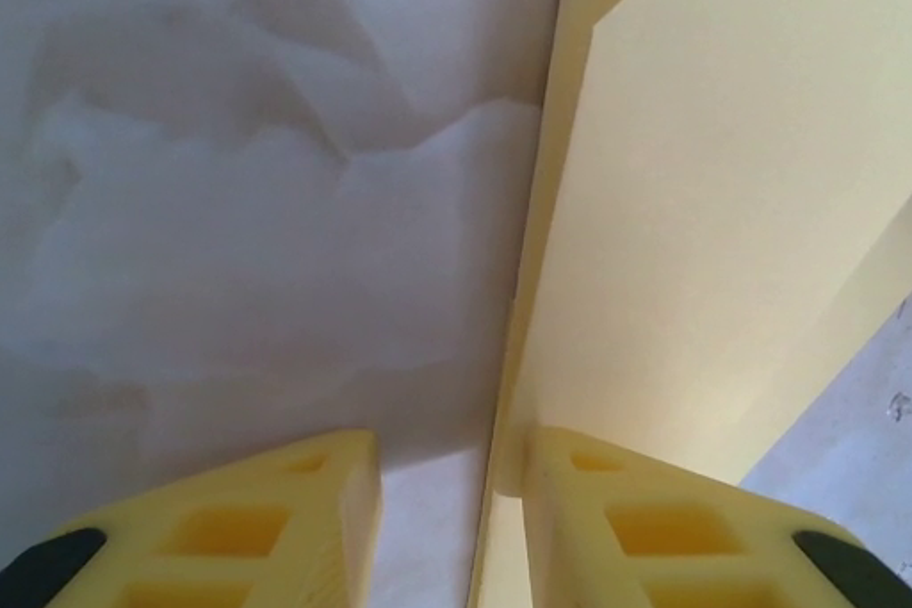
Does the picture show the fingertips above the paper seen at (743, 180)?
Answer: no
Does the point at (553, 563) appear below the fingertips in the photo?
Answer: yes
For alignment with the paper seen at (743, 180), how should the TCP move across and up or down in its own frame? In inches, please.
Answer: right 1.7 in, up 1.2 in
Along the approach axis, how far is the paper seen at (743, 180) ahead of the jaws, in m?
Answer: 0.024 m
